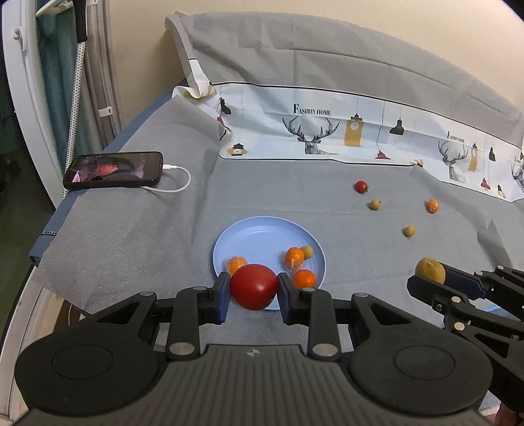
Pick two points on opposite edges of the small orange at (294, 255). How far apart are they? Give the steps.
True span ≈ 3.9 cm
Opposite edges: (289, 269), (298, 248)
Apparent span = √((298 - 289)² + (269 - 248)²) = 23 px
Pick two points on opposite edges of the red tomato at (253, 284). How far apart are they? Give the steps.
True span ≈ 2.7 cm
Opposite edges: (241, 305), (265, 266)
Apparent span = √((265 - 241)² + (305 - 266)²) = 46 px
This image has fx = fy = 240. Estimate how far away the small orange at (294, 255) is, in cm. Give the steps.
Depth = focal length × true span / apparent span = 240 × 3.9 / 23 = 40.7 cm
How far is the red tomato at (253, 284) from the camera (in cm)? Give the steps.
Depth = focal length × true span / apparent span = 240 × 2.7 / 46 = 14.1 cm
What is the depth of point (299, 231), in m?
0.462
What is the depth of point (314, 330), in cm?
7.0
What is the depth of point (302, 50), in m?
0.585
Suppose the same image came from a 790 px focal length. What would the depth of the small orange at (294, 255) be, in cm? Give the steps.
Depth = focal length × true span / apparent span = 790 × 3.9 / 23 = 134.0 cm
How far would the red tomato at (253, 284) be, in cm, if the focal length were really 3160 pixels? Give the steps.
Depth = focal length × true span / apparent span = 3160 × 2.7 / 46 = 185.5 cm
